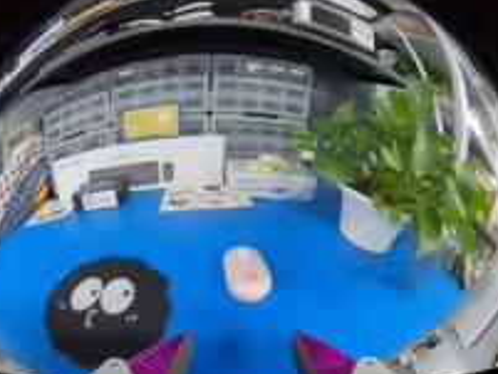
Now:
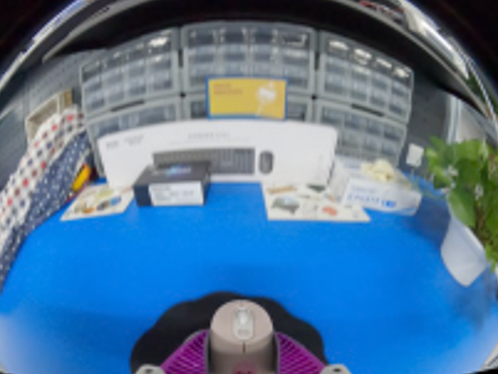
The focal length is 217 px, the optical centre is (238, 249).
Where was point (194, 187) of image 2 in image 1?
[110, 193]
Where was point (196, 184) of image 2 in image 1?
[112, 191]
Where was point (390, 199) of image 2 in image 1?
[278, 186]
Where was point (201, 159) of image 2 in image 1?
[121, 174]
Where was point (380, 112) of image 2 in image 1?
[274, 114]
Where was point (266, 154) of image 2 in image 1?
[167, 165]
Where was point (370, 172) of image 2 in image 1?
[254, 165]
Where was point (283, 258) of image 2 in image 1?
[160, 235]
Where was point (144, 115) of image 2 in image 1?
[86, 142]
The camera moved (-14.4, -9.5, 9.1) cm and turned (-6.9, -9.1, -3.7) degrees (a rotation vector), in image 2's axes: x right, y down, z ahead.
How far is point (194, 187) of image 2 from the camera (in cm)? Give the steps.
In image 1: (110, 193)
Lens distortion: too large to triangulate
Depth ≈ 37.3 cm
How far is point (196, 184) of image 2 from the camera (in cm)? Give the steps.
In image 1: (112, 191)
Lens distortion: too large to triangulate
Depth ≈ 36.9 cm
